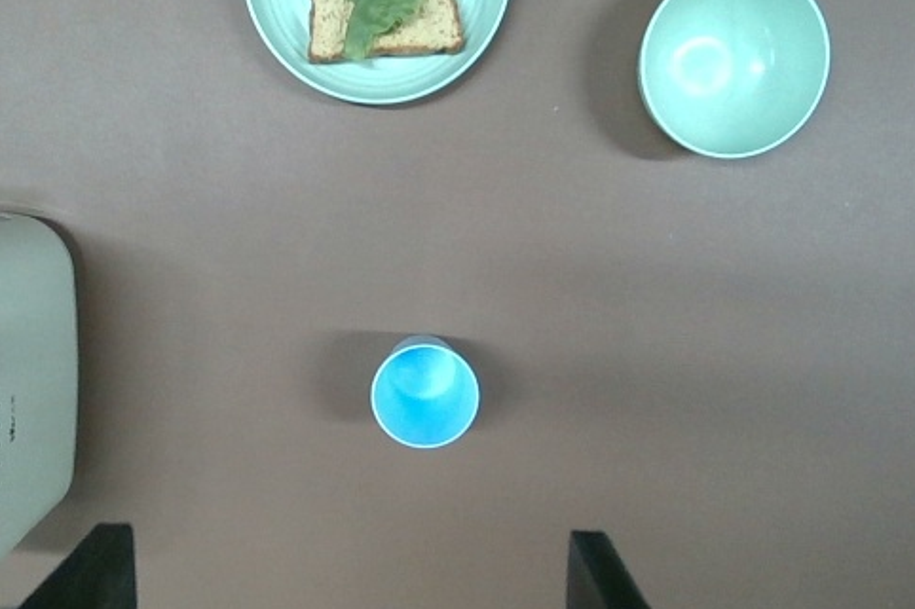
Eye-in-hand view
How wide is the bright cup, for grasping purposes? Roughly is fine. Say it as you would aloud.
eight centimetres
